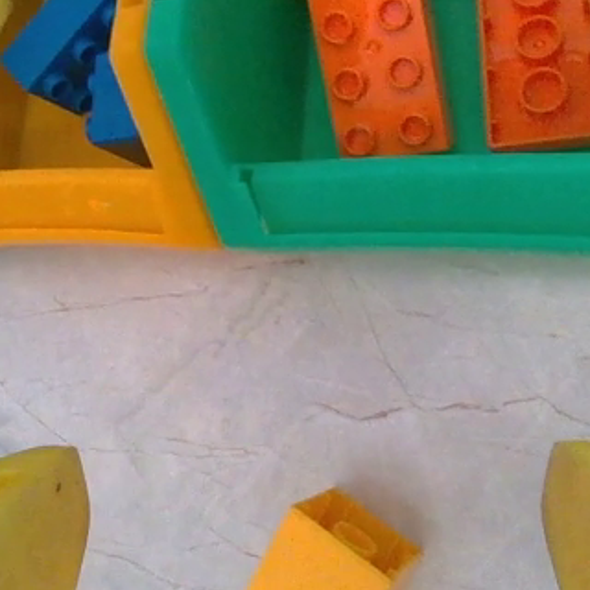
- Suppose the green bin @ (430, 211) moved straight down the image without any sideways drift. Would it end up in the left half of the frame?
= no
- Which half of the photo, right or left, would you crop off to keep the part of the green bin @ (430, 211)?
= left
